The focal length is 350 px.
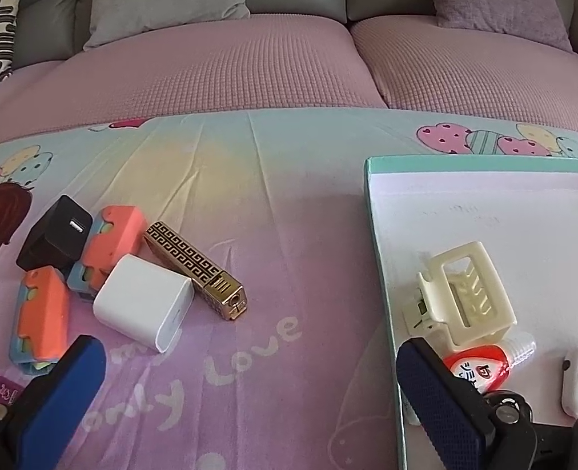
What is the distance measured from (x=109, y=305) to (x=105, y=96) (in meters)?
0.397

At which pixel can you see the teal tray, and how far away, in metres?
(382, 267), 0.167 metres

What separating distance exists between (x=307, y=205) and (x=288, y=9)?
72.6 cm

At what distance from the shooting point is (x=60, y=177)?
0.933ft

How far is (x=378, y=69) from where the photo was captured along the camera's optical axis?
507mm

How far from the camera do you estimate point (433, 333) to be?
15.5 cm

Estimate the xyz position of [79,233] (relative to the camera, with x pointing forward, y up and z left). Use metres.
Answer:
(0.203, 0.001, 0.137)

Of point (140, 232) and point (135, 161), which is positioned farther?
point (135, 161)

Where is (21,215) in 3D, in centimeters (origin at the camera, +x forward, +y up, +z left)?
(25.0, 1.9, 24.0)

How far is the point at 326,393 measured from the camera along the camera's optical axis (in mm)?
154

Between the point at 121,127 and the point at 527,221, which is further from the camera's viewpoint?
the point at 121,127

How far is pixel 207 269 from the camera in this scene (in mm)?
187

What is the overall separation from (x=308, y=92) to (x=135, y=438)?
0.391m

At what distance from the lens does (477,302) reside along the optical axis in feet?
0.489

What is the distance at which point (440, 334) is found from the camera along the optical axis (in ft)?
0.500

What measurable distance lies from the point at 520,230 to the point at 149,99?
43.3cm

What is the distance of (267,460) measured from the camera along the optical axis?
133mm

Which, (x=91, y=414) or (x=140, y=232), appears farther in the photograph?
(x=140, y=232)
